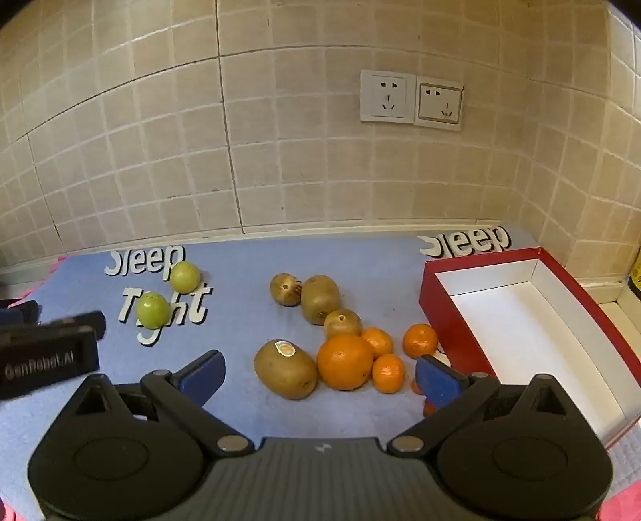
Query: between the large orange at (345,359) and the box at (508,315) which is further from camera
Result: The box
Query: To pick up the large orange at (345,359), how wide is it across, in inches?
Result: 2.1 in
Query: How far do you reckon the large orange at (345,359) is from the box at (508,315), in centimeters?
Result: 25.3 cm
